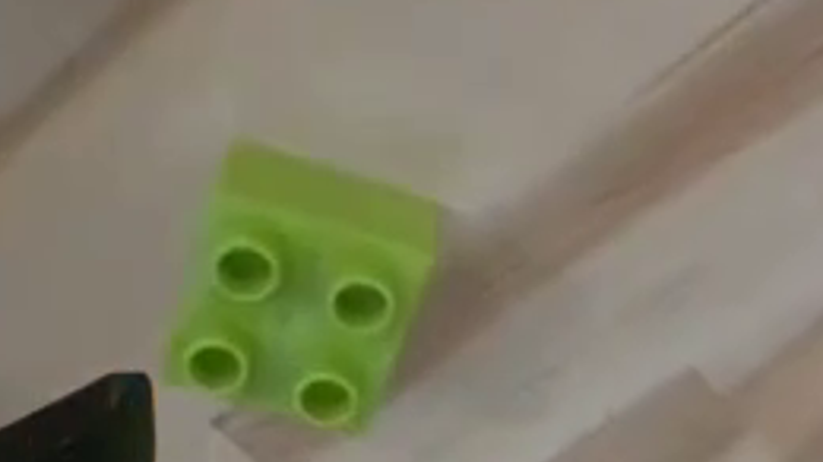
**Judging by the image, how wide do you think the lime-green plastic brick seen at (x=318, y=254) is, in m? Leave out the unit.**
0.030

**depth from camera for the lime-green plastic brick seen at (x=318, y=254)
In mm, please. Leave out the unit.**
138

